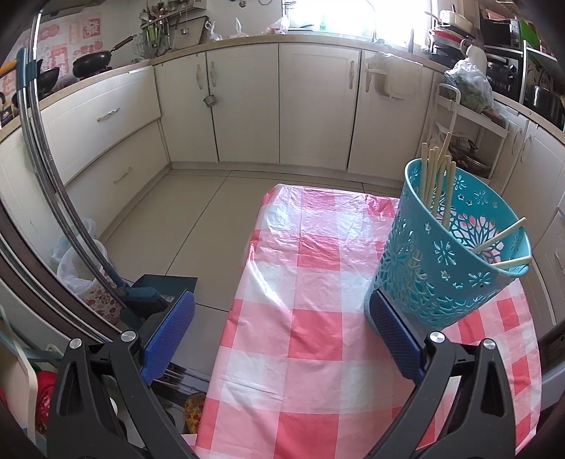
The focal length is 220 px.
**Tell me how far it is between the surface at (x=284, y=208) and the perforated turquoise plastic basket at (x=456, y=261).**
That's roughly 27.4 centimeters.

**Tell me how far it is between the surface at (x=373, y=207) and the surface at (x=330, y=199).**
That's roughly 7.8 centimeters.

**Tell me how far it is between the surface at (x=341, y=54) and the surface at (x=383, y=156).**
That's roughly 57.9 centimeters.

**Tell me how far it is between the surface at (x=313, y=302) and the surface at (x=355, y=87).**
That's roughly 99.2 centimeters.

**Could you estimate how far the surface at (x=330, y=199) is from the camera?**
36.7 centimeters or so.

